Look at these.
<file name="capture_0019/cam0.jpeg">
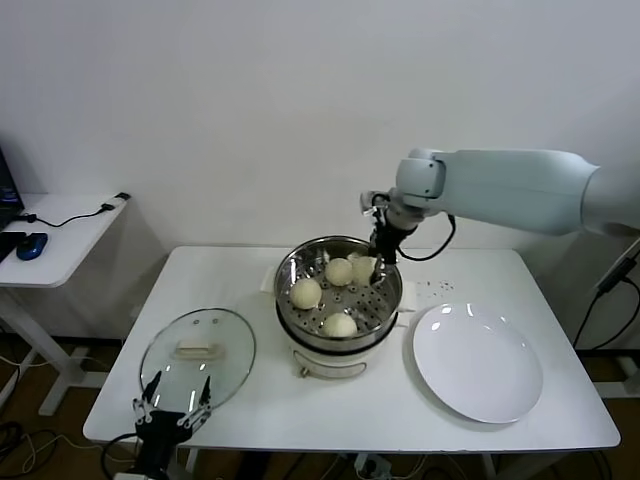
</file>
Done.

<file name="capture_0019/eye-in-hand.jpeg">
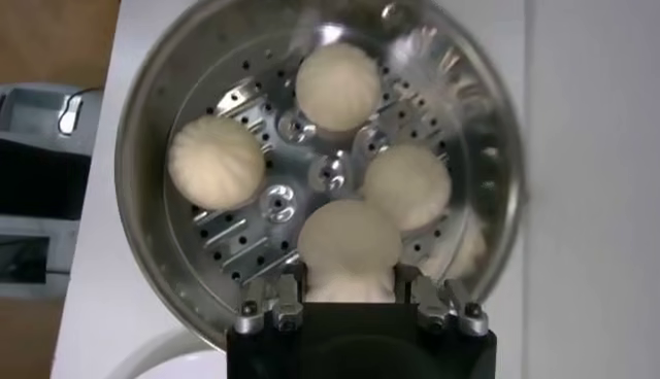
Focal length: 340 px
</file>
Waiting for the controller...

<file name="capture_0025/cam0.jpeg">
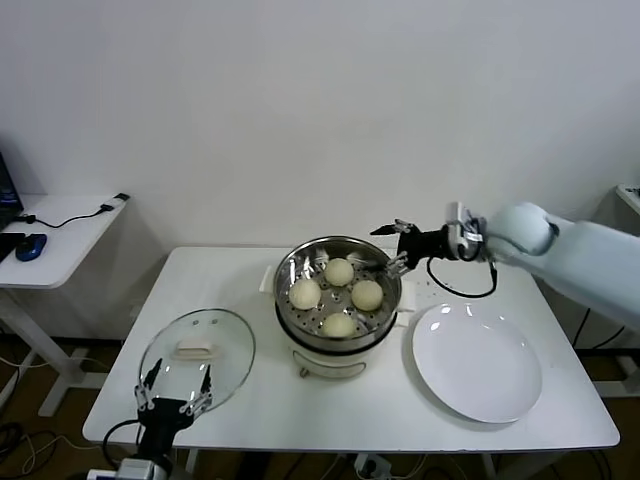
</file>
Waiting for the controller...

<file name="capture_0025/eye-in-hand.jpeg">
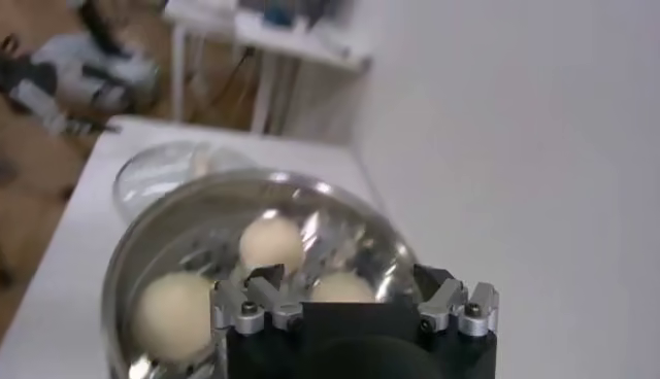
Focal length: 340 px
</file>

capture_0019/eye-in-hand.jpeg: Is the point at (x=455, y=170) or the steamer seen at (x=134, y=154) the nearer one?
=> It's the steamer seen at (x=134, y=154).
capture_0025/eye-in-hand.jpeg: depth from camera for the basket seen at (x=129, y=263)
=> 12.1 in or so.
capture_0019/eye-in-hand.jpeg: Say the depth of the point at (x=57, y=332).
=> 40.9 in from the camera.
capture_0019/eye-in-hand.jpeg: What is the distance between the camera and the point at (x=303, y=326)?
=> Maybe 5.9 in.
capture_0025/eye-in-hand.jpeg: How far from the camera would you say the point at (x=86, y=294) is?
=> That's 17.8 in.
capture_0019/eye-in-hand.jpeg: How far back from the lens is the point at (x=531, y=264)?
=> It's about 18.7 in away.
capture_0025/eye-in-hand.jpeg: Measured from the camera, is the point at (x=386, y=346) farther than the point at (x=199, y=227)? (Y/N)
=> N.
